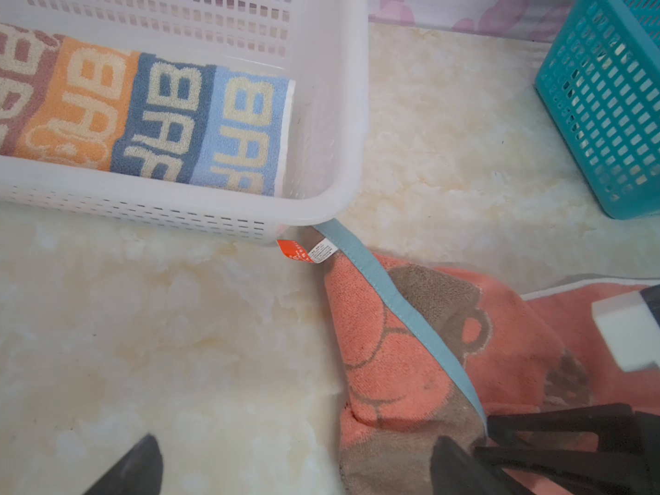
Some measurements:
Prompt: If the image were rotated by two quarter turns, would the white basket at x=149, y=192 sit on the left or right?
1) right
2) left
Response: 1

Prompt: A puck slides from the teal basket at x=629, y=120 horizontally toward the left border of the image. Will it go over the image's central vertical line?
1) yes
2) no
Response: 1

